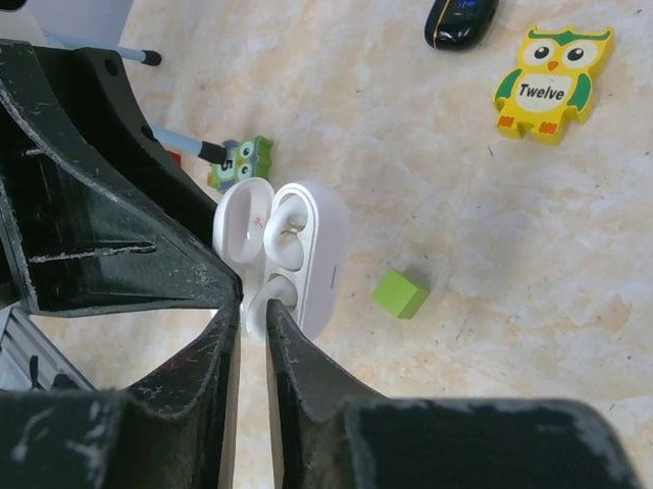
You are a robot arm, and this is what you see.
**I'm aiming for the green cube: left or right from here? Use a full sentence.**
Relative to my fingers, the green cube is on my right.

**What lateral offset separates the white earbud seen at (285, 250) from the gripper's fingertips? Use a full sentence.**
The arm's lateral step to align the jaws with the white earbud seen at (285, 250) is 1.1 cm to the right.

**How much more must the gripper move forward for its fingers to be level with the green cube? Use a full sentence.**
The gripper's remaining advance to be level with the green cube is 8.9 cm.

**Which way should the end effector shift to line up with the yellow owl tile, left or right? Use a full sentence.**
In the photo, the yellow owl tile is found to the right of the gripper.

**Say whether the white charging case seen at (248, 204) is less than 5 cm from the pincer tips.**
Yes

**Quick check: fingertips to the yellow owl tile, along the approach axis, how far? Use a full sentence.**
The remaining forward travel before the fingers are even with the yellow owl tile is 16.7 cm.

